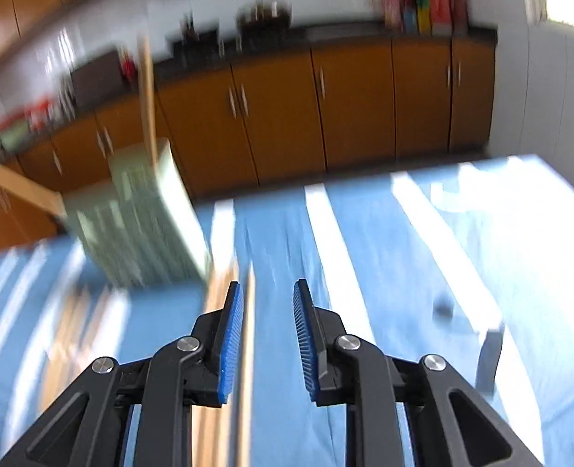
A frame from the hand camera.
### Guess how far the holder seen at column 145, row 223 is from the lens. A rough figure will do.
24 cm

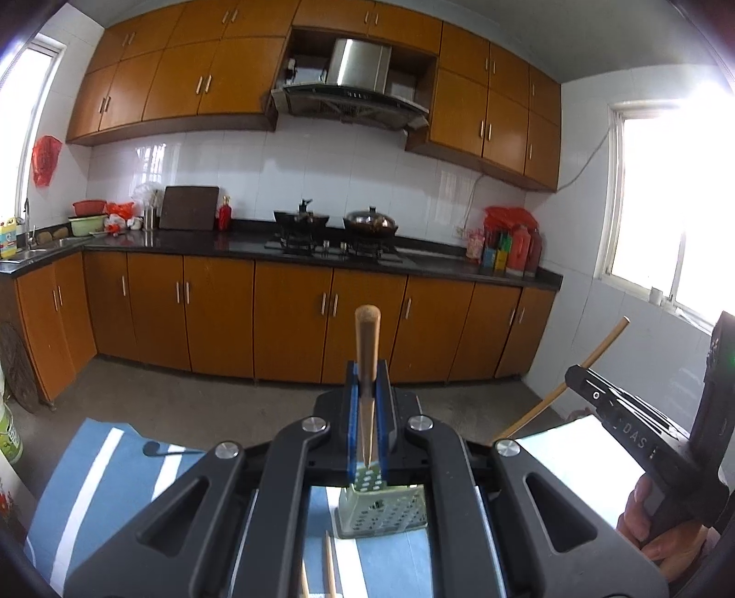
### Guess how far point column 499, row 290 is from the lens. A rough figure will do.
156 cm

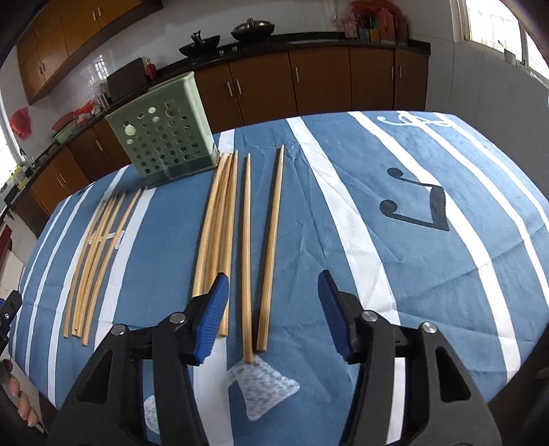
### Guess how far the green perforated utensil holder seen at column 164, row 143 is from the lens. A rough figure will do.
25 cm

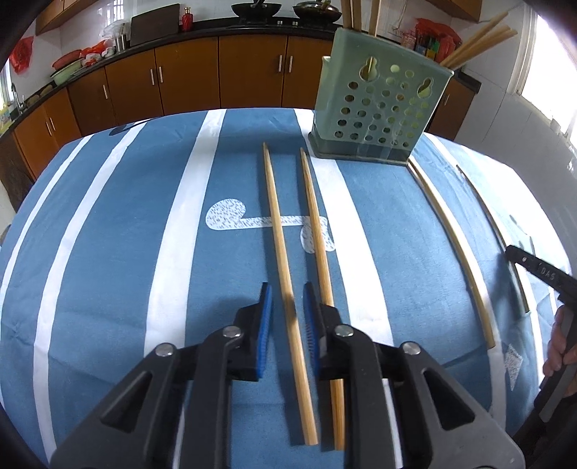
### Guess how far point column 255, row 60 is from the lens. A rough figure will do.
94 cm

